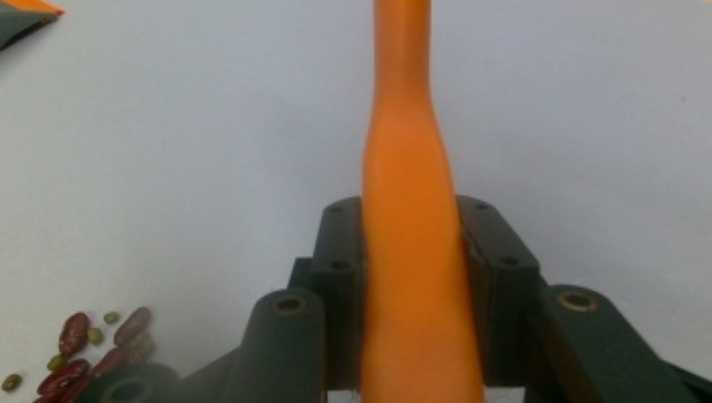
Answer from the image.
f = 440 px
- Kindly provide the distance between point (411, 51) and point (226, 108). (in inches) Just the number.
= 5.0
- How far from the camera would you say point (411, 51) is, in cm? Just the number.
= 11.6
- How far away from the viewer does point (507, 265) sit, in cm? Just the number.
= 7.4
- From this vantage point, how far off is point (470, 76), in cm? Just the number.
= 21.8
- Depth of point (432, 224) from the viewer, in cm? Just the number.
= 8.9
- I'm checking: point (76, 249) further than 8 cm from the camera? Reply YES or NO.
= YES
